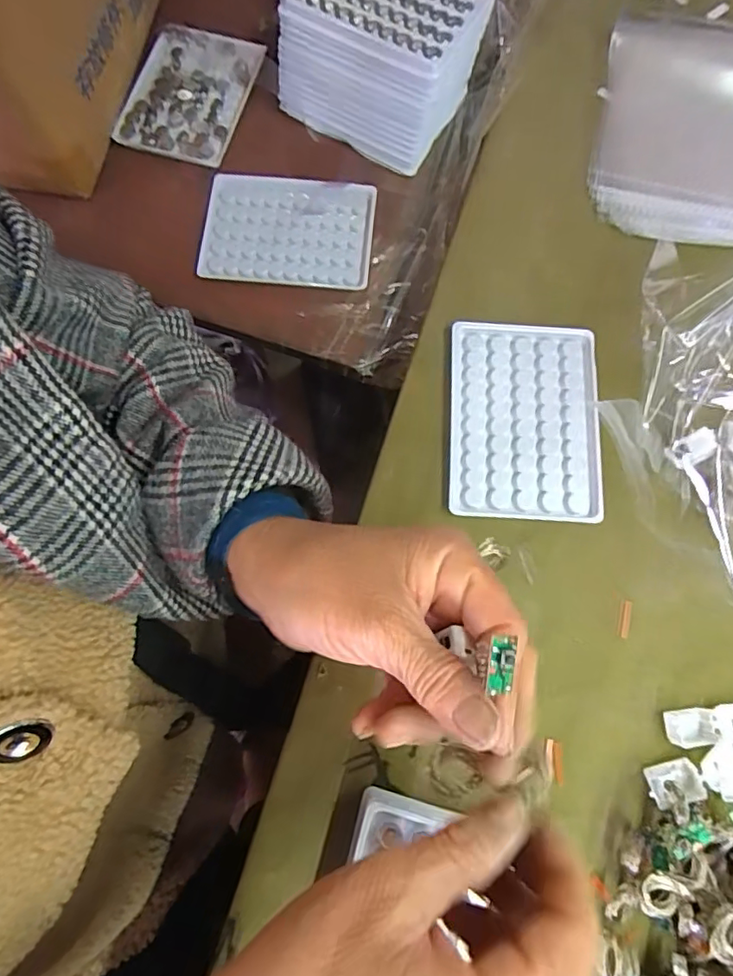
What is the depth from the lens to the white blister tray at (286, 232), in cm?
44.3
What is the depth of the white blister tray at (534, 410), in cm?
36.0
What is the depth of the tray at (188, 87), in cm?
47.3
